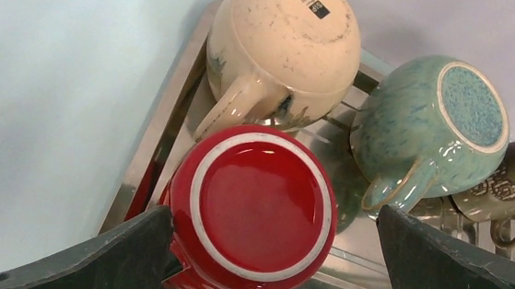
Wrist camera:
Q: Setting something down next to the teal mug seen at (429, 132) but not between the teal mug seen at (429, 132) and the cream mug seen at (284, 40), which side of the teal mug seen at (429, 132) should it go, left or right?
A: right
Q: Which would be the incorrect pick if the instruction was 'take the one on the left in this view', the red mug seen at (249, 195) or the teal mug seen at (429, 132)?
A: the teal mug
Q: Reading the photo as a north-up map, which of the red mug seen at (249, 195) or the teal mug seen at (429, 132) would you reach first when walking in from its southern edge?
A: the red mug
